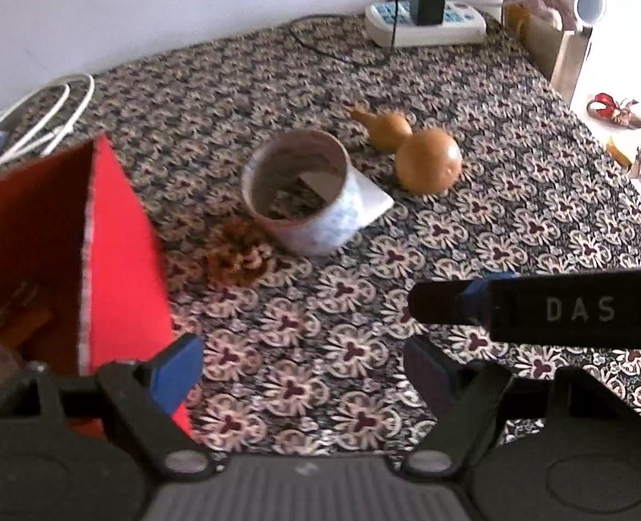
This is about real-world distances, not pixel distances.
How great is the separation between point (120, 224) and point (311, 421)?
0.173m

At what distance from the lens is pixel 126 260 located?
0.233 m

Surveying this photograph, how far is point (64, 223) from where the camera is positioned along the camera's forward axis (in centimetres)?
27.7

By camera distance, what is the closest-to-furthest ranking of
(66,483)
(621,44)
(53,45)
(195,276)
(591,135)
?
(66,483)
(195,276)
(591,135)
(53,45)
(621,44)

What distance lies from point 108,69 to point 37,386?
2.101 ft

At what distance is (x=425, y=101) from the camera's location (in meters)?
0.419

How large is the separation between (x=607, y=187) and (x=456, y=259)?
206 millimetres

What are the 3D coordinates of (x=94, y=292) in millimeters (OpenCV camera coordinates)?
(-106, 16, 175)

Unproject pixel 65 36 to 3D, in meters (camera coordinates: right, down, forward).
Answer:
(-0.400, -0.346, 0.490)

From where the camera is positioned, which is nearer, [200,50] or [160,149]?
[160,149]

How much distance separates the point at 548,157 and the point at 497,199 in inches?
3.82

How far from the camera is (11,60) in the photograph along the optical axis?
0.482 meters

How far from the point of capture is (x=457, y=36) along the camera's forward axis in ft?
1.606

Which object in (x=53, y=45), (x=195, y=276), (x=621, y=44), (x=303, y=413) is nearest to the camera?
(x=303, y=413)

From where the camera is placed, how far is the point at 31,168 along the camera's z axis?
22.9cm

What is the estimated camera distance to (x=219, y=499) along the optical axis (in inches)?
2.05

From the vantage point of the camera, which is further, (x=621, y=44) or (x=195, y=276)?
(x=621, y=44)

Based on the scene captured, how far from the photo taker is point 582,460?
0.179 ft

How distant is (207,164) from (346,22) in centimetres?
34.5

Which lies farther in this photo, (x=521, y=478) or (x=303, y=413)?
(x=303, y=413)

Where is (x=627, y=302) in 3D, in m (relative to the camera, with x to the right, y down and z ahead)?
(0.067, 0.010, 0.072)

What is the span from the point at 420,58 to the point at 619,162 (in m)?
0.380

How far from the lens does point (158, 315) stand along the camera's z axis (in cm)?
27.3
